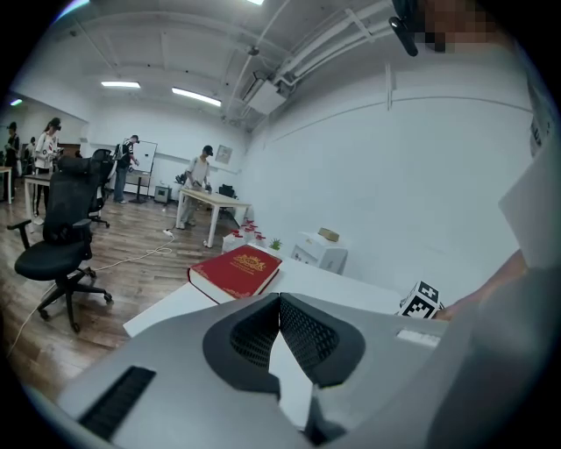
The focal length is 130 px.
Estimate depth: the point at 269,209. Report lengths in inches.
82.8 in
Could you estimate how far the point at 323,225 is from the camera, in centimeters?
119.2 cm
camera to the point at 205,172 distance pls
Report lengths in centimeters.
236.1 cm
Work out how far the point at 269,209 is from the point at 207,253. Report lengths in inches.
46.0 in
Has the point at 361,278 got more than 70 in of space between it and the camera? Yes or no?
No
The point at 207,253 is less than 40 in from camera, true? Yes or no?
No
